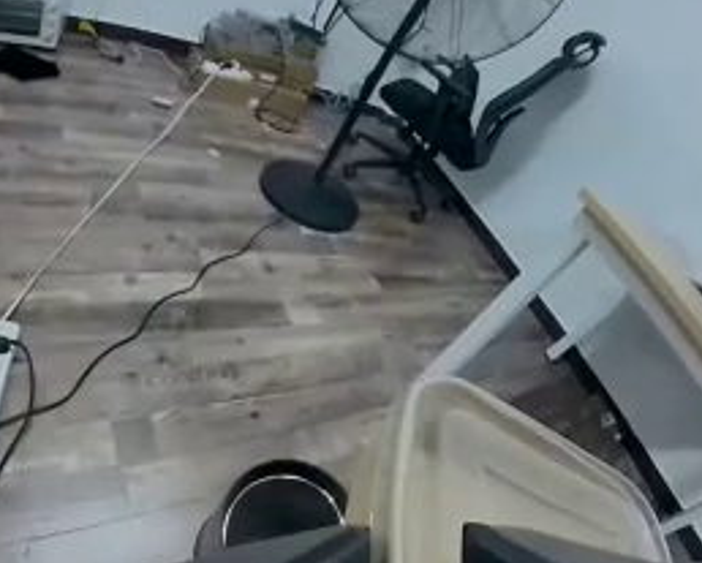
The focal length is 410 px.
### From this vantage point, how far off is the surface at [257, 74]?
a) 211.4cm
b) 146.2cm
a) 211.4cm

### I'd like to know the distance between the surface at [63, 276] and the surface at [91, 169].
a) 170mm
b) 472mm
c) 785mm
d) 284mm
b) 472mm

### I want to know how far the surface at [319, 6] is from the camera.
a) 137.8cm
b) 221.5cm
b) 221.5cm

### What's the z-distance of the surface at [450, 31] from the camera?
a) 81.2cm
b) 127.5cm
b) 127.5cm

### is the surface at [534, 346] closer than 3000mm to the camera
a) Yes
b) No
a) Yes

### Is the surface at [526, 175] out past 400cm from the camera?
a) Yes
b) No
b) No

